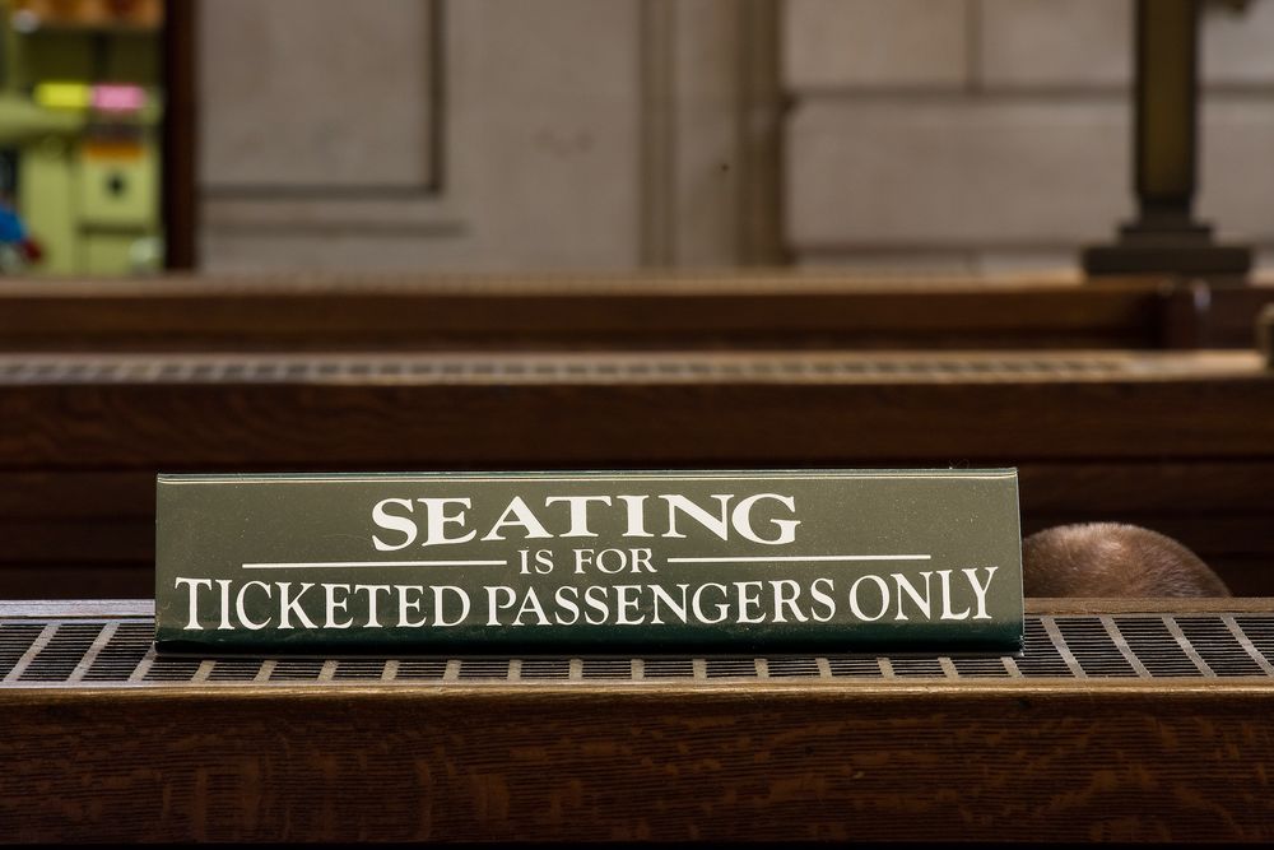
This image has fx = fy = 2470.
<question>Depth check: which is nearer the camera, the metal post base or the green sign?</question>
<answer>The green sign.</answer>
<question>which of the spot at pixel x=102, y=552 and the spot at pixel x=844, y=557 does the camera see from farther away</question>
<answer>The spot at pixel x=102, y=552.</answer>
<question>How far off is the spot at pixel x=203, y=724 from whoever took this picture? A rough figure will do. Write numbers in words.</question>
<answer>Forty-five inches.</answer>
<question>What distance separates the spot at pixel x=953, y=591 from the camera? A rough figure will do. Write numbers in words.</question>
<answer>Forty-six inches.</answer>
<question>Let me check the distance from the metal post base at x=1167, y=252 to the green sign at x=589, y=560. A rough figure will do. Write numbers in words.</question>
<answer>Ninety-five inches.</answer>
